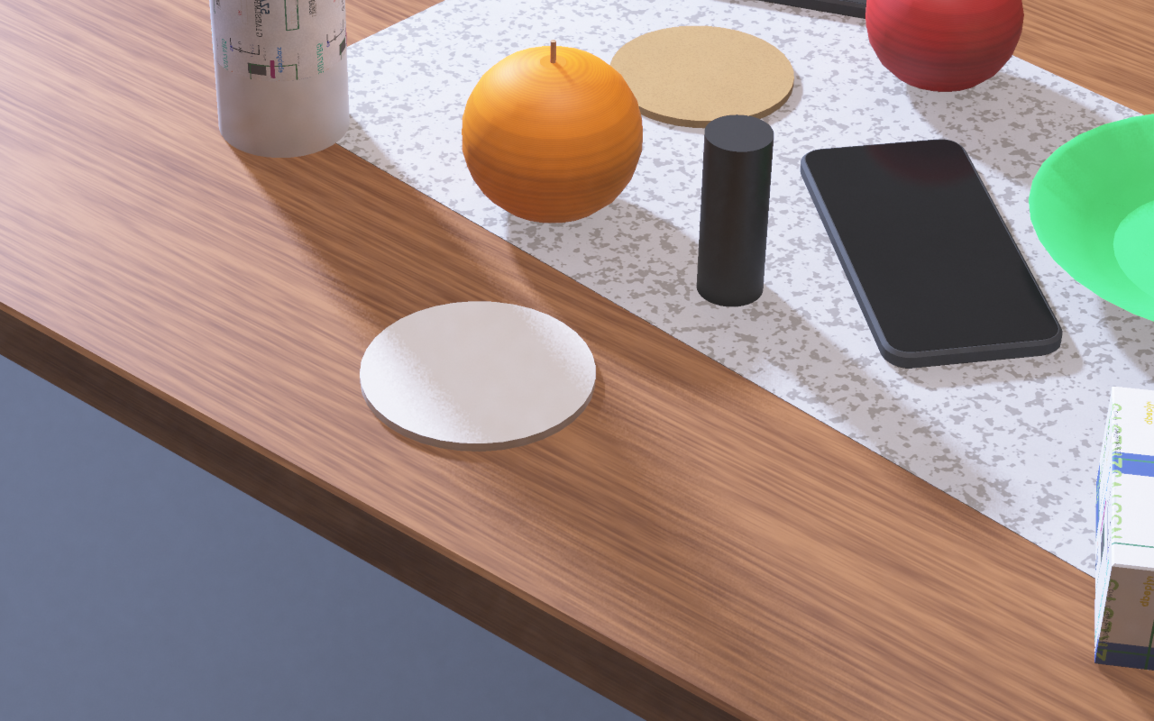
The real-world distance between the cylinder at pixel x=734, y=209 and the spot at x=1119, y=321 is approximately 171 millimeters.
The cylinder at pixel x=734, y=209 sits 1118 millimeters from the camera.
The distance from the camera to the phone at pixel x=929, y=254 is 1166 millimeters.
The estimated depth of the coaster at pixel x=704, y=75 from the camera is 1290 millimeters.
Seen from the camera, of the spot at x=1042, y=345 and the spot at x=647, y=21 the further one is the spot at x=647, y=21.
